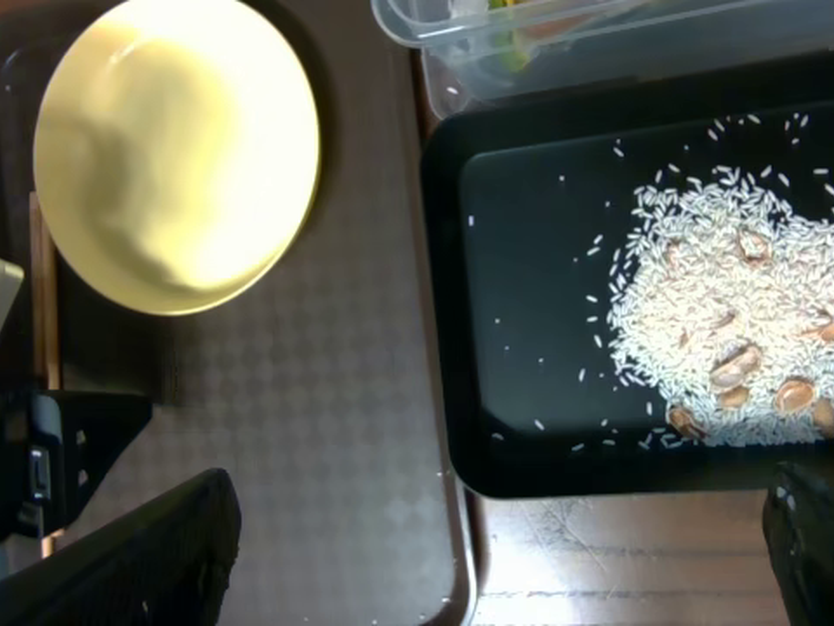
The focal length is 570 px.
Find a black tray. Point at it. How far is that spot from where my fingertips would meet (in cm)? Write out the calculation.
Where the fingertips would meet: pixel (488, 517), depth: about 9.5 cm
Black tray: pixel (508, 275), depth: about 30.4 cm
Ahead = object depth - fingertip depth = 30.4 - 9.5 = 20.9 cm
Right of the fingertips: about 1.0 cm
Down from the fingertips: about -5.4 cm
Straight-line distance = sqrt(ahead^2 + right^2 + down^2) = sqrt(20.9^2 + 1.0^2 + (-5.4)^2) = 21.6 cm
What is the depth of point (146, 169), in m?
0.339
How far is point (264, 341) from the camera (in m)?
0.331
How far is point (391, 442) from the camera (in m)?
0.317
